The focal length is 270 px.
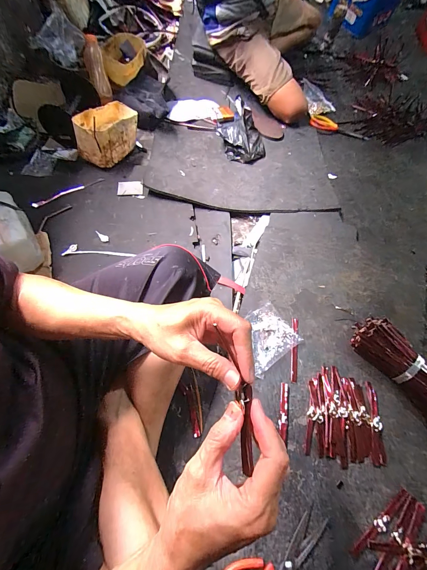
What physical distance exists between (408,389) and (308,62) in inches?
54.93

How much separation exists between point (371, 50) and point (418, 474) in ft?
5.174

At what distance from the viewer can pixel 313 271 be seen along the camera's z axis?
697 millimetres

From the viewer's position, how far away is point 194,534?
204 mm

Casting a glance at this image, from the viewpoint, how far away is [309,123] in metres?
1.073

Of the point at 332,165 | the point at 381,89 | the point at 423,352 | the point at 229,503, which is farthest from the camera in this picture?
the point at 381,89

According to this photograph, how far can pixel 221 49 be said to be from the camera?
3.314 feet

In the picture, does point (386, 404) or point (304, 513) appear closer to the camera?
point (304, 513)

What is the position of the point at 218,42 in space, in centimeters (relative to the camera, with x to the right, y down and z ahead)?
(2.0, -90.2, 100.7)

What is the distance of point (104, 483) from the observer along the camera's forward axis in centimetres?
37.1

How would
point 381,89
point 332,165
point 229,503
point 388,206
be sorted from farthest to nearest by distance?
1. point 381,89
2. point 332,165
3. point 388,206
4. point 229,503

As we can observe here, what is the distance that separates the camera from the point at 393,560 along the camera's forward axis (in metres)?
0.437

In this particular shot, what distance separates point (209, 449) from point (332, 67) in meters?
1.616

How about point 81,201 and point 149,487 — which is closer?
point 149,487

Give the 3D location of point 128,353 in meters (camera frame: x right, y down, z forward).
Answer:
(-0.137, 0.110, 0.435)

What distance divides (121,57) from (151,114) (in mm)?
359

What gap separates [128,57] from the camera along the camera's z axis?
101.7 cm

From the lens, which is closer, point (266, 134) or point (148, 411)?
point (148, 411)

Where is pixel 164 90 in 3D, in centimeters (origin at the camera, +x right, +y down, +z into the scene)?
(-17.7, -70.8, 98.8)

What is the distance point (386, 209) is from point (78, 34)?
116.3 centimetres

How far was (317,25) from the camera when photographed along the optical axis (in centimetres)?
115.7

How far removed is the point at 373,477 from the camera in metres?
0.491

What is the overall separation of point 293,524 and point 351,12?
1.869 m
